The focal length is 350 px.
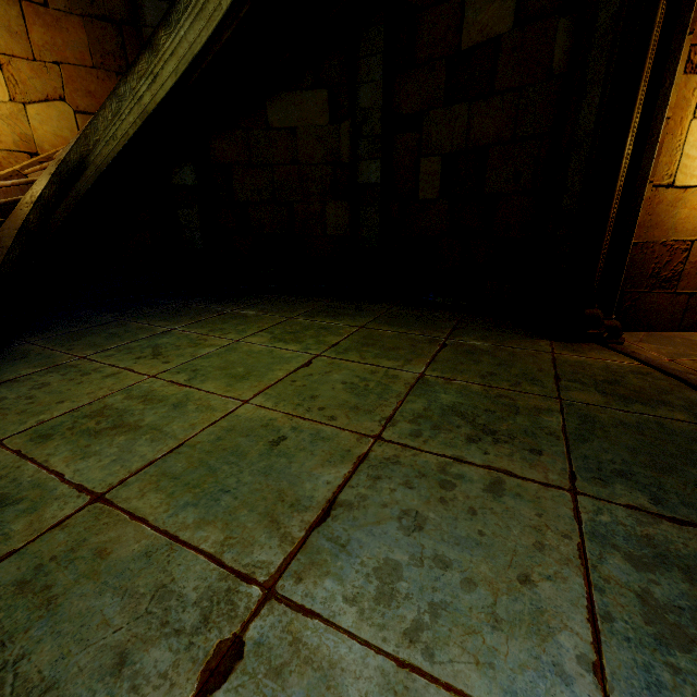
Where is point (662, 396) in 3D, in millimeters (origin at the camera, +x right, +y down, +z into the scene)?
(2523, 389, 2799)

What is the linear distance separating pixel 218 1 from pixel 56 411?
175 inches

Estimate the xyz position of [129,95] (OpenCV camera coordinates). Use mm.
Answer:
(-2318, -2675, 3682)

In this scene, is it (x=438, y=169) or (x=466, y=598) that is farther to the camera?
(x=438, y=169)

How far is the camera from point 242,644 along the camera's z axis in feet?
3.92

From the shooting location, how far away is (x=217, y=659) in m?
1.15

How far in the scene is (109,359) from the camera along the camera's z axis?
3.63m

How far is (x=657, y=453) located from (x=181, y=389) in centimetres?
345

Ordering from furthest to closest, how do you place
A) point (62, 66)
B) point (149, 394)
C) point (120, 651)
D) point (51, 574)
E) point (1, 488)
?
point (62, 66), point (149, 394), point (1, 488), point (51, 574), point (120, 651)

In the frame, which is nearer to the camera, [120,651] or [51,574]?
[120,651]

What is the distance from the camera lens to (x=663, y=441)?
224cm

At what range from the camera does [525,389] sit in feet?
9.65

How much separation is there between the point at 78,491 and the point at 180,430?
0.64m

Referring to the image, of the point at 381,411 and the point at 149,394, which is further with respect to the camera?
the point at 149,394

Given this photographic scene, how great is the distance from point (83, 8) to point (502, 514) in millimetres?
8197

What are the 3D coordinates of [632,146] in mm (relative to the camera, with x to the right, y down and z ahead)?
(2905, -2069, 3568)

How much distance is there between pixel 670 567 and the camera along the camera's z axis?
1.44 meters

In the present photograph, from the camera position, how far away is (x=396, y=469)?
201cm

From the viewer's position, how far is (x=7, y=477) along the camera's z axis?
1.98m

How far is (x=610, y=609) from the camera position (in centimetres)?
129

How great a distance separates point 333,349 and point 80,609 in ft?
9.45

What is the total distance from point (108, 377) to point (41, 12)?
5653 mm

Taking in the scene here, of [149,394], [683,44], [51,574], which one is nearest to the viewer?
[51,574]
